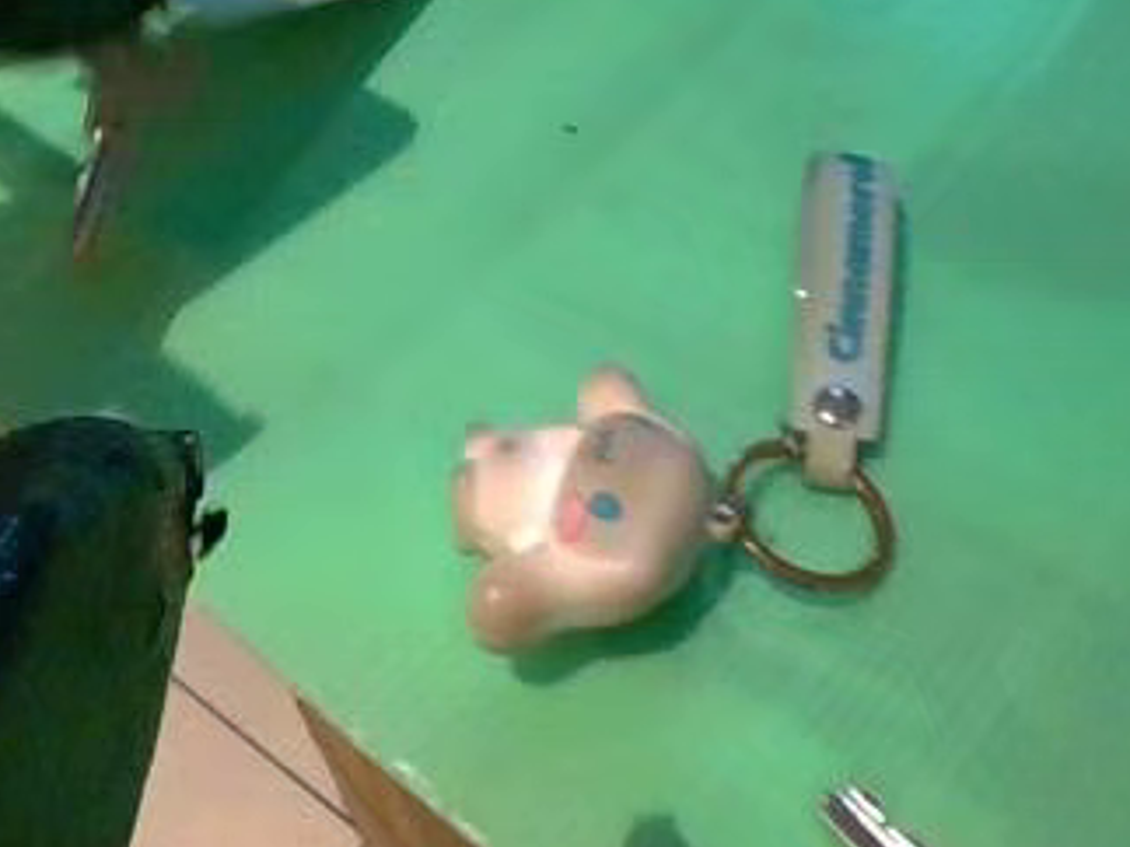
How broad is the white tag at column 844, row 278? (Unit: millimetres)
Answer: approx. 16 mm
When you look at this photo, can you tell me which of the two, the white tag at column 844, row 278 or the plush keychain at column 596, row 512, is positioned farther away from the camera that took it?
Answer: the white tag
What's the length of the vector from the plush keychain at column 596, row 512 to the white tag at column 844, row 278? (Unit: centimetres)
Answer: approx. 7.0 cm
